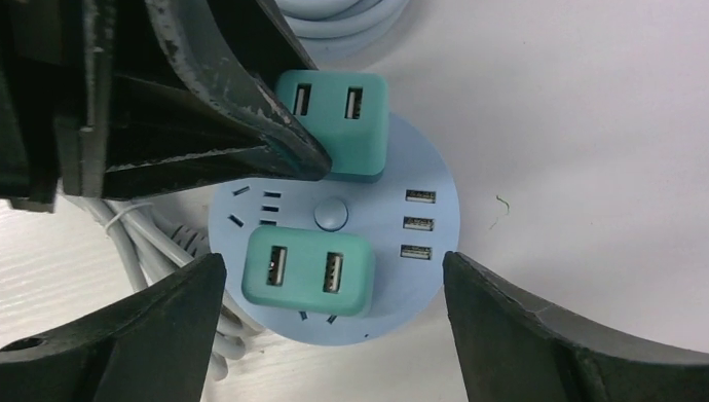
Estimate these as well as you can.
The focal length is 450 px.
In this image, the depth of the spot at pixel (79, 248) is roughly 245 mm.
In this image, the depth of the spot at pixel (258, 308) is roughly 168 mm.
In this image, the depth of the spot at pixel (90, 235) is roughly 244 mm.
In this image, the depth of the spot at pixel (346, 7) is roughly 214 mm.
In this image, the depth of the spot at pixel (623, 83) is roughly 231 mm.
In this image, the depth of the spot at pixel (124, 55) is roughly 86 mm.
